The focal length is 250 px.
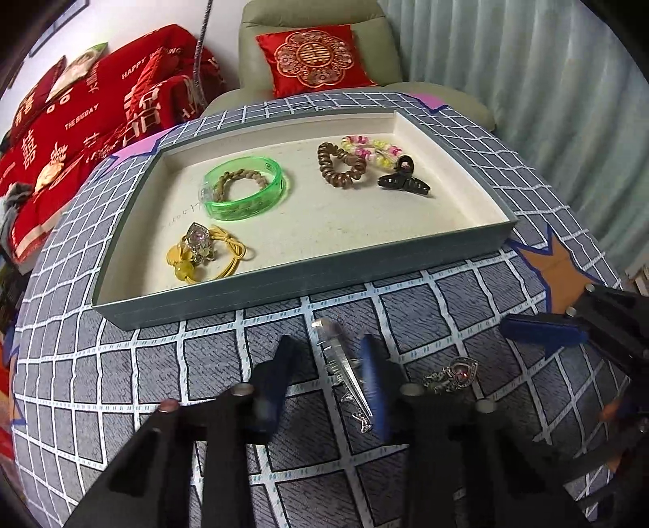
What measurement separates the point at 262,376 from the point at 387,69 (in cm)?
130.8

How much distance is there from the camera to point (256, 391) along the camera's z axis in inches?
3.07

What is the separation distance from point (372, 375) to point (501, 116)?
3.265ft

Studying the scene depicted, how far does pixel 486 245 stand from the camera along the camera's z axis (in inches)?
5.91

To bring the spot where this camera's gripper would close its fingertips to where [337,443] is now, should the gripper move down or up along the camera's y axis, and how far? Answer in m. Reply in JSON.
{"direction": "down", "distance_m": 0.044}

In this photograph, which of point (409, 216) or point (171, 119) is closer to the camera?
point (409, 216)

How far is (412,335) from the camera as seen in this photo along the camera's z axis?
0.429ft

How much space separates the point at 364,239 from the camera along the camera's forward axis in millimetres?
168

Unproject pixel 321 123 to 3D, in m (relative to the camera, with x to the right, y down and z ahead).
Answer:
(-0.008, -0.178, 0.249)

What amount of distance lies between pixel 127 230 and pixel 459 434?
0.240 m

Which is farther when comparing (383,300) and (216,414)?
(383,300)

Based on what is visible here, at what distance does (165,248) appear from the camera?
6.60 inches

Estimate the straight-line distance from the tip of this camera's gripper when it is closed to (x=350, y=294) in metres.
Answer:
0.032

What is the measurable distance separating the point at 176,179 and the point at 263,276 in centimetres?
20.7

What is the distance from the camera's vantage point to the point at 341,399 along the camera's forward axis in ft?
0.372

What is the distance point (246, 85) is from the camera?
0.828 meters

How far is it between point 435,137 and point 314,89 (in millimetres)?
800

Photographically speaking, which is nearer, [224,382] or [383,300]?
[224,382]

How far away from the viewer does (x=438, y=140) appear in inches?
8.01

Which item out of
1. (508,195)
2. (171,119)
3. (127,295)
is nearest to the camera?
(127,295)

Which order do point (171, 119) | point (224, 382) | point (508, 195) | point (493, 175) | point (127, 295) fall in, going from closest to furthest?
point (224, 382) → point (127, 295) → point (508, 195) → point (493, 175) → point (171, 119)

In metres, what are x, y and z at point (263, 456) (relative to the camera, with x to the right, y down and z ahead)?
(-0.031, 0.086, 0.096)

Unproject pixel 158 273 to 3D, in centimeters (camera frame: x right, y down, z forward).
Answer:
(-12.5, -0.3, 15.5)

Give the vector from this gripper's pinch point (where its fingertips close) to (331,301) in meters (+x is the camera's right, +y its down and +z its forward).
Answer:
(0.002, -0.021, 0.012)

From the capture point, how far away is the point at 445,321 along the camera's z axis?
13.4cm

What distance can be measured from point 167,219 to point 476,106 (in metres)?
0.948

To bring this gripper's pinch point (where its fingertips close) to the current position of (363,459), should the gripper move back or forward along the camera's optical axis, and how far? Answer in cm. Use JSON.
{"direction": "back", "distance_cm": 3.5}
